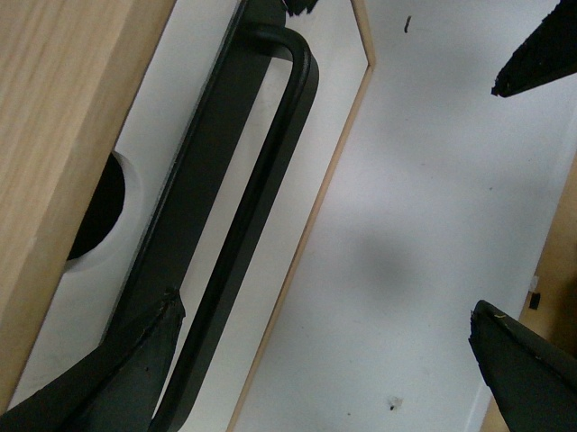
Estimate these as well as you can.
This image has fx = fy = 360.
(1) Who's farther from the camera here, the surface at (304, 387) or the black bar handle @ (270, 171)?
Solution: The surface at (304, 387)
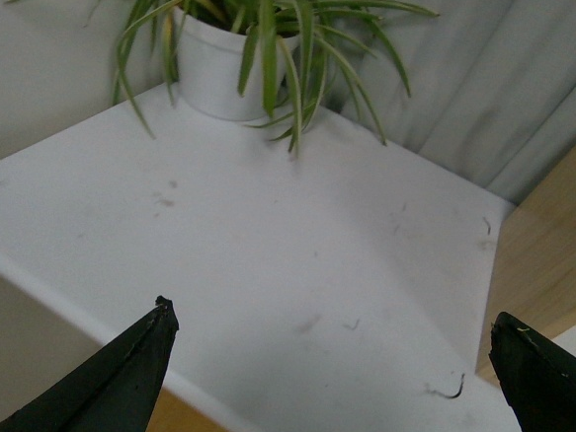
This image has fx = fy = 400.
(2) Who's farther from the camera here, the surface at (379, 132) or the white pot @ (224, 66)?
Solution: The surface at (379, 132)
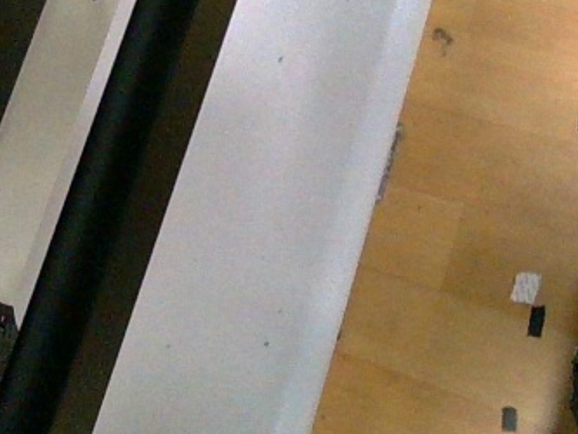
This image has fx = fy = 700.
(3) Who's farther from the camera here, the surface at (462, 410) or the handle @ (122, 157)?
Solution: The surface at (462, 410)
